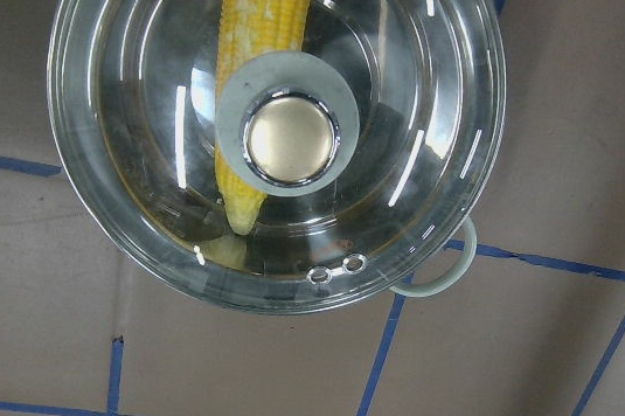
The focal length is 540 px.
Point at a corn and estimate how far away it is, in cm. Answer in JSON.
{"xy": [262, 27], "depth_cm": 30.5}
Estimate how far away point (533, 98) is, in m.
0.435
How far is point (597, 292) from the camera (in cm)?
52.3
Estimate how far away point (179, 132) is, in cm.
37.6
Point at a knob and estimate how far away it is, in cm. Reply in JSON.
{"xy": [291, 138], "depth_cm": 23.5}
